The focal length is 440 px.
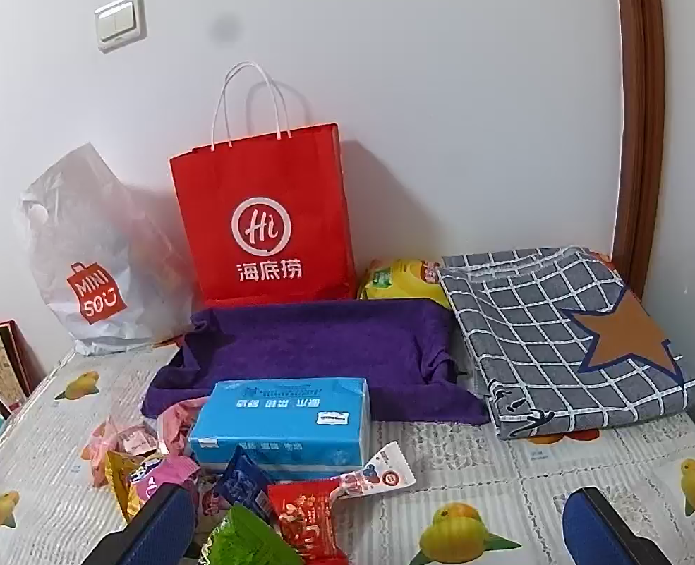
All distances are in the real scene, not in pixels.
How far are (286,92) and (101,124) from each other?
32.6 cm

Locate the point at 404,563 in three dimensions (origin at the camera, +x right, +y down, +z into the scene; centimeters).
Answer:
(4.0, 20.3, 26.6)

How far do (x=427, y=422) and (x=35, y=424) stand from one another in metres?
0.529

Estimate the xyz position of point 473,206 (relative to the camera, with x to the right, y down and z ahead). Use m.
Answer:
(0.197, -0.126, 0.671)

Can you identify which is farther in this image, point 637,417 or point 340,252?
point 340,252

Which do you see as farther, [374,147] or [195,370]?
[374,147]

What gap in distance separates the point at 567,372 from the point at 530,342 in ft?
0.212

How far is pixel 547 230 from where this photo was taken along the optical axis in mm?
676

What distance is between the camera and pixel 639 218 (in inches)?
23.81

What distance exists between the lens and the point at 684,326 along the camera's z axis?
0.512 m

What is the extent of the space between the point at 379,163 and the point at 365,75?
141 millimetres

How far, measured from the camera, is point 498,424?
1.247ft

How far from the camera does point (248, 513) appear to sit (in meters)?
0.260

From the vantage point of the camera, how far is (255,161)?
547mm

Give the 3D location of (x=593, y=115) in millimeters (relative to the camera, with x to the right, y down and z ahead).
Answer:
(384, -290, 588)

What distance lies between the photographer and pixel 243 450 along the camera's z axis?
13.21 inches

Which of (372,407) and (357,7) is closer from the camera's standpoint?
(372,407)

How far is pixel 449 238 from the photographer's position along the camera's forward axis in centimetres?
69.5

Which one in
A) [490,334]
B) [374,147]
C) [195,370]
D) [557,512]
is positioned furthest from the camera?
[374,147]

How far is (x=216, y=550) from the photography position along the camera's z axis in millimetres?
248

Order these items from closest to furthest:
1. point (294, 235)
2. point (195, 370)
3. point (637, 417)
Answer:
point (637, 417) < point (195, 370) < point (294, 235)

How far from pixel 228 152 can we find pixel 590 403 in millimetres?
519

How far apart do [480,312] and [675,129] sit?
1.420 feet
